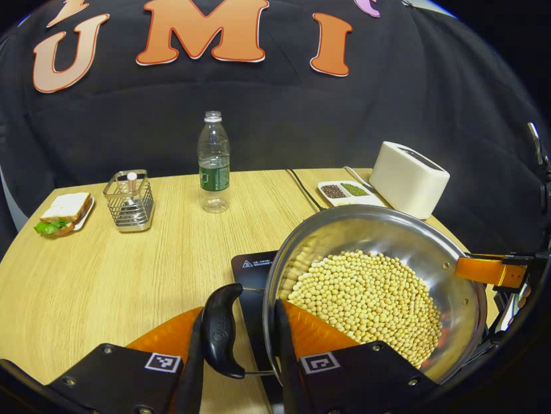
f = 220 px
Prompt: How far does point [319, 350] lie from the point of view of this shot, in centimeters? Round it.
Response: It's roughly 8 centimeters from the lens.

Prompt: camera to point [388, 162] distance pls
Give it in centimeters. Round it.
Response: 63 centimeters from the camera.

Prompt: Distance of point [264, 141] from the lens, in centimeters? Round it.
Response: 67 centimeters.

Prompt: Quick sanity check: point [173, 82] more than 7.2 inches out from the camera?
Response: yes

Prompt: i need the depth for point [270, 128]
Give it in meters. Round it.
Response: 0.64 meters from the camera.

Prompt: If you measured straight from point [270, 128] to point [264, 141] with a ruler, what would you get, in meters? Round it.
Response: Estimated: 0.06 meters.

